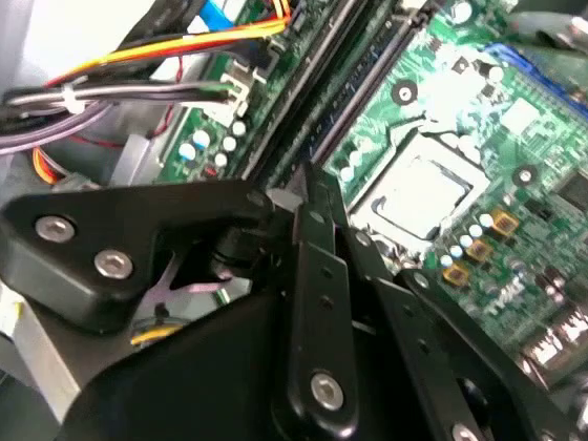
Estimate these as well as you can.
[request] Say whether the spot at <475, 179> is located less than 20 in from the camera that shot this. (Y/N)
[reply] Y
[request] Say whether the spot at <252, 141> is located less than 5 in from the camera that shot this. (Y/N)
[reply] N
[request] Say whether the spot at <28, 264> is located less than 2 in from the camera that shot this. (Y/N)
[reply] N
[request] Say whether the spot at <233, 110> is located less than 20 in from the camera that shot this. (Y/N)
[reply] Y
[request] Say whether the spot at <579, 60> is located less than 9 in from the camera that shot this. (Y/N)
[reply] Y
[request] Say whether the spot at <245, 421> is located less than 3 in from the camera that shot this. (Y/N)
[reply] Y
